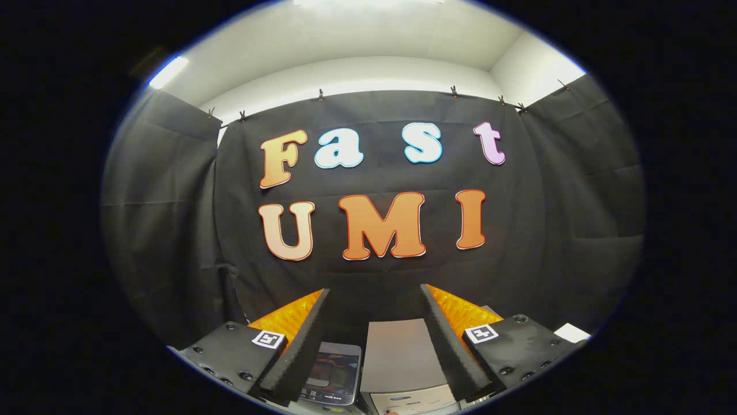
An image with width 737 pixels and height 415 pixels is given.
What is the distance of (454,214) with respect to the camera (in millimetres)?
799

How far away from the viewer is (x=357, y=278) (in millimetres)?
816

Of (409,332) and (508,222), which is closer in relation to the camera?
(409,332)

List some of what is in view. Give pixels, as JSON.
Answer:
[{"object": "washing machine", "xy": [400, 360]}, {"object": "bright strip light", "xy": [168, 72]}, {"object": "dark glossy window", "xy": [337, 372]}]

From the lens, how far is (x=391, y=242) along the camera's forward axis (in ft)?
2.669

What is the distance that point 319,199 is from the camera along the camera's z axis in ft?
2.725

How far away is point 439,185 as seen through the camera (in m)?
0.808

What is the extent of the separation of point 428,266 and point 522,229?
57.5 centimetres

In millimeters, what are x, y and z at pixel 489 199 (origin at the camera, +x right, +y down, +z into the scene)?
(561, -89, 796)

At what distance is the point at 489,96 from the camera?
88.9 cm

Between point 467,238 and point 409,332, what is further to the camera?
point 467,238

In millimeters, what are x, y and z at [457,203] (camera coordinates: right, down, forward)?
(381, -62, 801)

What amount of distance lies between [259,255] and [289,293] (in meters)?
0.284

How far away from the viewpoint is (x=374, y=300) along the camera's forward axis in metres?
0.812

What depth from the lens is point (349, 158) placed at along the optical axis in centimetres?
83.8

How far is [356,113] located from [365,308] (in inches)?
44.65

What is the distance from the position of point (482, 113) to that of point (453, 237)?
0.869m
